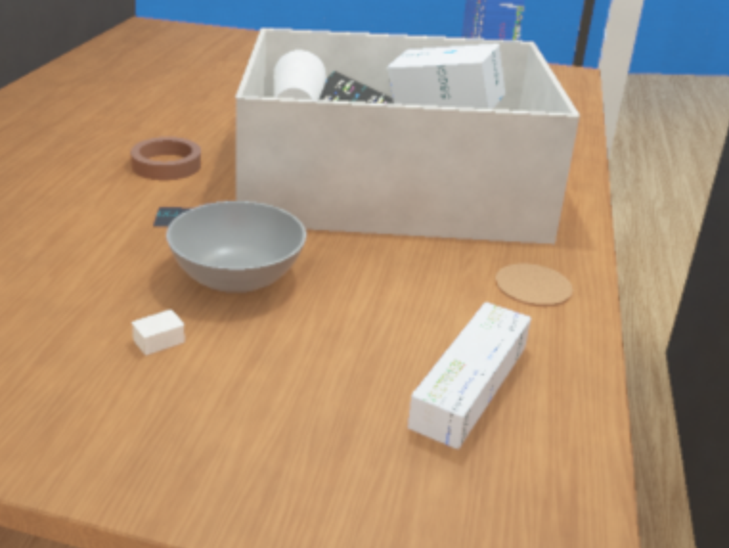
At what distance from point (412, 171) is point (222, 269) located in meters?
0.28

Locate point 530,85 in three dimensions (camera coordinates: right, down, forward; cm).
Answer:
(23.8, -27.1, 123.4)

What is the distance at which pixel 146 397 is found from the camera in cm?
78.5

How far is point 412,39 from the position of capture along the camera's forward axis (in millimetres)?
1247

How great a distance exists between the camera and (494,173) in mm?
1040

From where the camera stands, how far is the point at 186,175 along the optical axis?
1180 millimetres

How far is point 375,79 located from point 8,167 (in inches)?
21.70

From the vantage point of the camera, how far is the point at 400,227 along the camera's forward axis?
1.08 meters

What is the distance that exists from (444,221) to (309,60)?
0.28 meters

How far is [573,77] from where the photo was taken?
5.480 ft

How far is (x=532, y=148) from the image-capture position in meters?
1.02

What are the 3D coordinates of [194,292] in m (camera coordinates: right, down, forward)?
(-0.188, 0.020, 0.938)

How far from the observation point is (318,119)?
100.2 cm

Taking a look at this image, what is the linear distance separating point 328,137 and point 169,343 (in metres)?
0.32

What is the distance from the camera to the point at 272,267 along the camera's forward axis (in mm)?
897

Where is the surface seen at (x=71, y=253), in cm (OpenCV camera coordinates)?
(-34.4, -2.3, 98.7)
